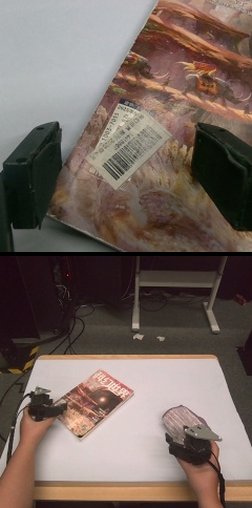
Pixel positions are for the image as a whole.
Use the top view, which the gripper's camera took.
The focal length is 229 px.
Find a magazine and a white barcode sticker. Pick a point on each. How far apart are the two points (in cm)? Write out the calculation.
Magazine: at (220, 105), depth ≈ 12.5 cm
White barcode sticker: at (129, 147), depth ≈ 10.9 cm
Gap across the image ≈ 5.6 cm
Depth gap = 12.5 - 10.9 = 1.6 cm
Distance = √(gap across the image² + depth gap²) = √(5.6² + 1.6²) = 5.8 cm
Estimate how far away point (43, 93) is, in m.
0.127
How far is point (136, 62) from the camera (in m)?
0.136
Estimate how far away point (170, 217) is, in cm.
9.5
